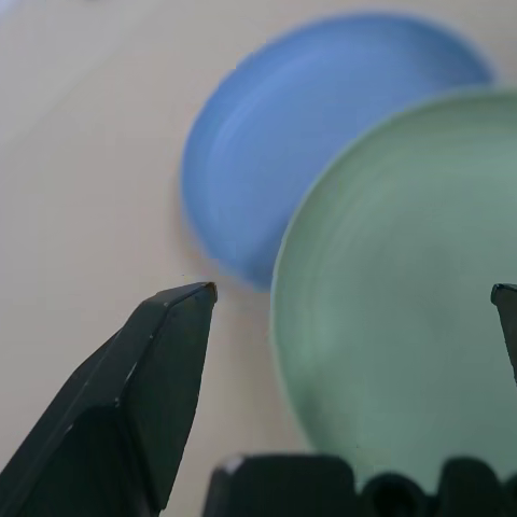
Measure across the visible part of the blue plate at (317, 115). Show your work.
True size ~ 17.9 cm
Opposite edges: (194, 229), (423, 20)
Size in the image = sqrt((423 - 194)**2 + (229 - 20)**2) = 310 px
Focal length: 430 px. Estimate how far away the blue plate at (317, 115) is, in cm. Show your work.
Distance from the camera = focal length * true size / size in the image = 430 * 17.9 / 310 = 24.8 cm
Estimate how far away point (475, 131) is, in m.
0.19
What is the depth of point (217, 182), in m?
0.26
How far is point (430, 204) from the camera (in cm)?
19.9
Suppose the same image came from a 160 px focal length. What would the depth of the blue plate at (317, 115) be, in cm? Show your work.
Distance from the camera = focal length * true size / size in the image = 160 * 17.9 / 310 = 9.2 cm
